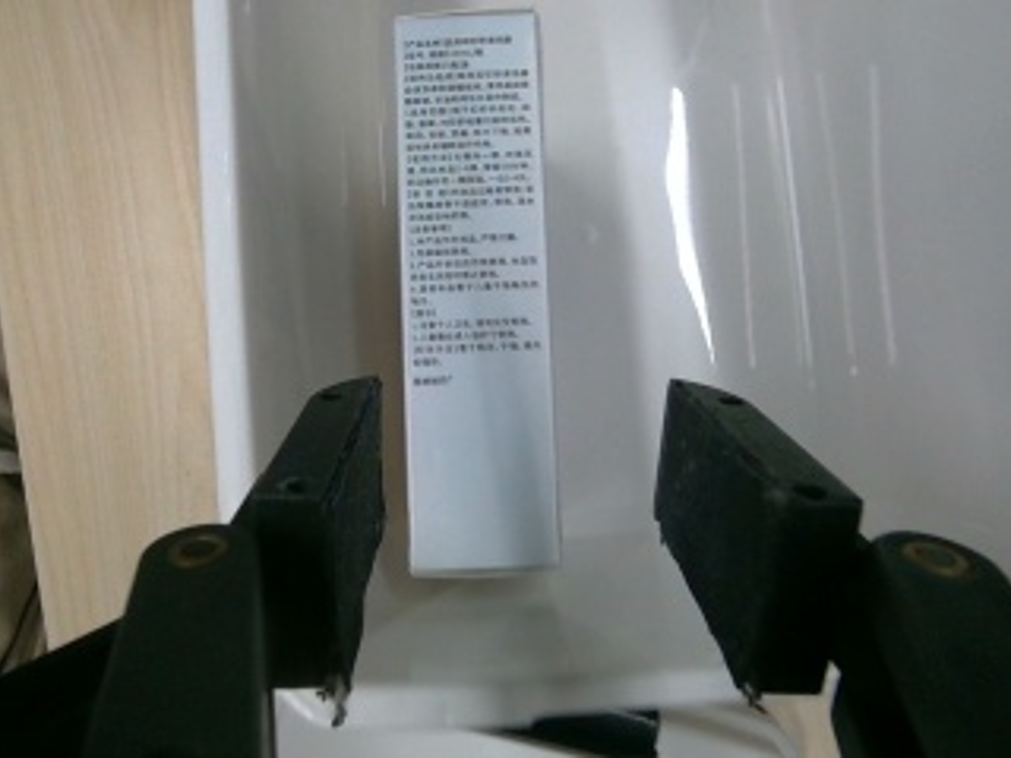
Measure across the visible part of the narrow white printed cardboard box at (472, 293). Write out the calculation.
Actual span: about 3.2 cm
Opposite edges: (402, 296), (545, 290)
Span in the image = sqrt((545 - 402)^2 + (296 - 290)^2) = 143 px
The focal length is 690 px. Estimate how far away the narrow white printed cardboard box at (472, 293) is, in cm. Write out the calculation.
Depth = focal length * actual span / span in the image = 690 * 3.2 / 143 = 15.4 cm
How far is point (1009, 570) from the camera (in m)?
0.24
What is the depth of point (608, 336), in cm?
25.3
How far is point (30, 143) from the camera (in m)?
0.27
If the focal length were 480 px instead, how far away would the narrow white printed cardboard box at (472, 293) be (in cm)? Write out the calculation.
Depth = focal length * actual span / span in the image = 480 * 3.2 / 143 = 10.7 cm
